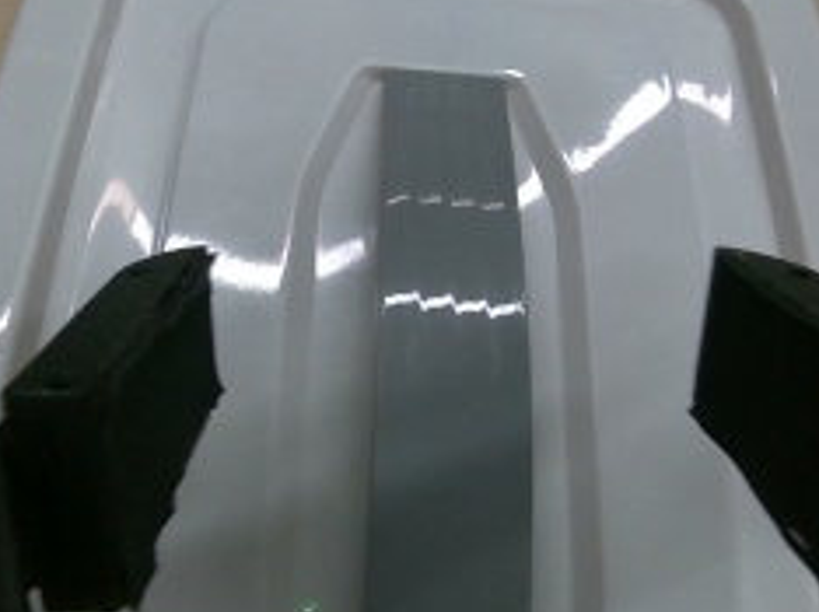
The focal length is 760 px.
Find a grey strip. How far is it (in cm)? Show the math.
Position in the image: (449, 442)
Edge pixels: (379, 375), (530, 375)
Span in the image = 530 - 379 = 151 px
Physical span ~ 2.5 cm
Depth = focal length * physical span / span in the image = 760 * 2.5 / 151 = 12.6 cm
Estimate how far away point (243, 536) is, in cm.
12.8
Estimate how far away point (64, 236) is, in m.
0.143
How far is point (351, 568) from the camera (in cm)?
12.7
